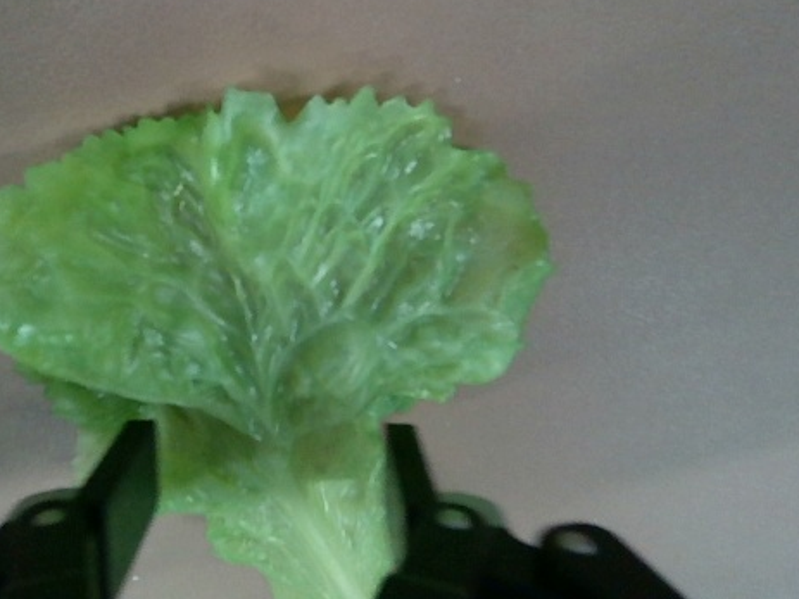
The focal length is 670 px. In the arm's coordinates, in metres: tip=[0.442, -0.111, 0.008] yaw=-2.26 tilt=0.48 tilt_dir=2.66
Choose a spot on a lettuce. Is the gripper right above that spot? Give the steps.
Lettuce: at (242, 277)
Spot straight below the gripper: (274, 458)
Gap right in the image ≈ -0.004 m
Gap up in the image ≈ 0.061 m
Image right, in the arm's axes = (cos(yaw), sin(yaw)) = (cos(-2.26), sin(-2.26)) = (-0.636, -0.772)
Image up, in the arm's axes = (-sin(yaw), cos(yaw)) = (0.772, -0.636)
Move = gap right · image right + gap up · image up = -0.004 · (-0.636, -0.772) + 0.061 · (0.772, -0.636) = (0.050, -0.036) m
Goal = tip + move = (0.442, -0.111) + (0.050, -0.036) = (0.492, -0.147) m
Length of the move = √(0.050² + (-0.036)²) = 0.062 m
Lined up (within 0.02 m)? 0.062 ≥ 0.02, so no
